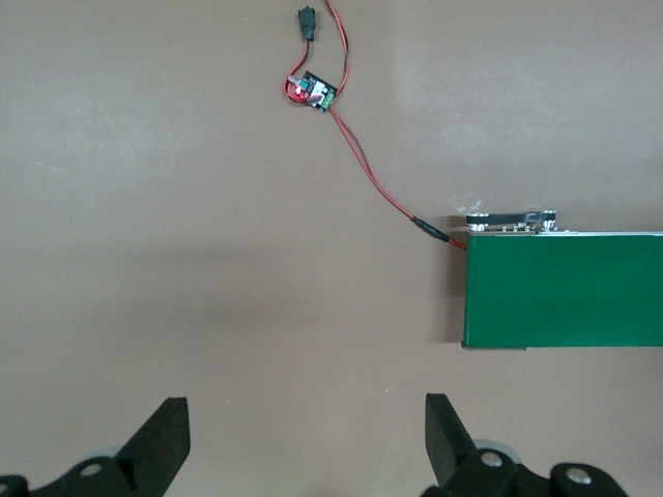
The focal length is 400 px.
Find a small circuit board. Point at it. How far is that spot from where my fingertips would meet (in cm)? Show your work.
Where the fingertips would meet: at (309, 404), depth ≈ 16.4 cm
Small circuit board: at (318, 93), depth ≈ 53.0 cm
Ahead = object depth - fingertip depth = 53.0 - 16.4 = 36.6 cm
Right of the fingertips ≈ -1.1 cm
Down from the fingertips ≈ -27.3 cm
Distance = √(ahead² + right² + down²) = √(36.6² + (-1.1)² + (-27.3)²) = 45.7 cm
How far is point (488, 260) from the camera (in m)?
0.504
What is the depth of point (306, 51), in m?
0.525
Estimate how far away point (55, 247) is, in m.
0.594
